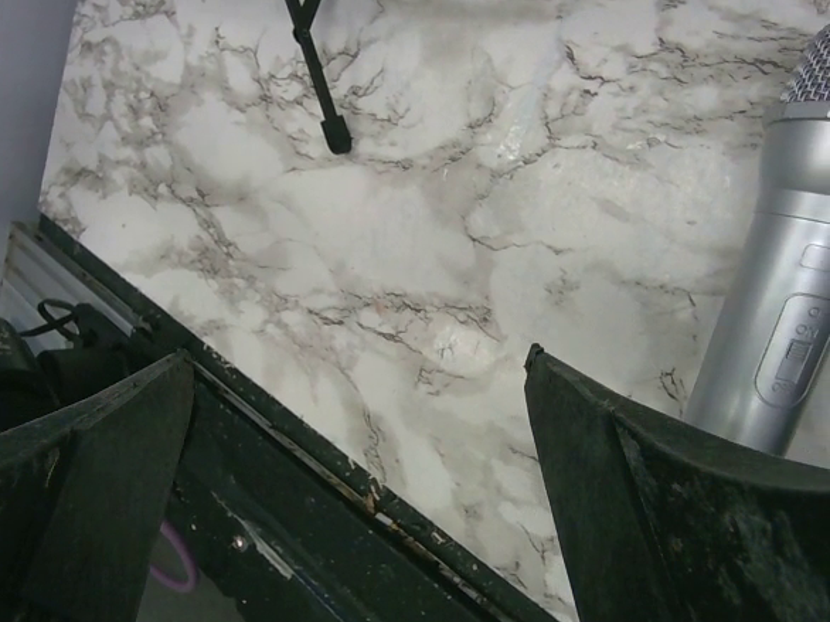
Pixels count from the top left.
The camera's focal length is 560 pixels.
the grey microphone at (x=768, y=342) lateral side = right
the grey microphone at (x=768, y=342) distance along gripper axis (mm) = 22
